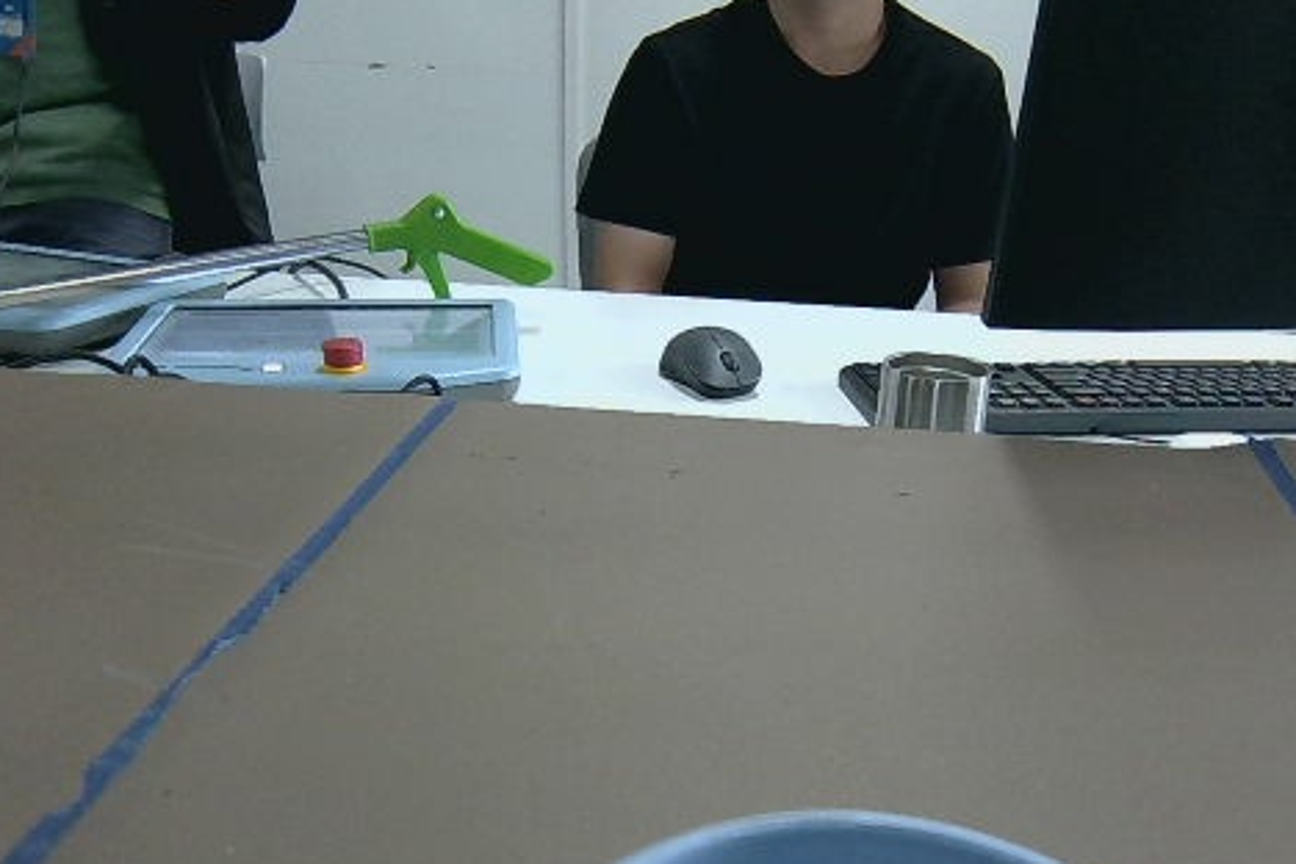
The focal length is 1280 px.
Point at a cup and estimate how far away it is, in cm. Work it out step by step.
Pixel: (934, 394)
Opposite edges: (882, 387), (986, 397)
Apparent span = √((986 − 882)² + (397 − 387)²) = 104 px
True span ≈ 5.4 cm
Depth = focal length × true span ÷ apparent span = 1280 × 5.4 ÷ 104 = 66.5 cm
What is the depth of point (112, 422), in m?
0.592
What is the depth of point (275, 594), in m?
0.443
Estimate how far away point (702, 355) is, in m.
1.020
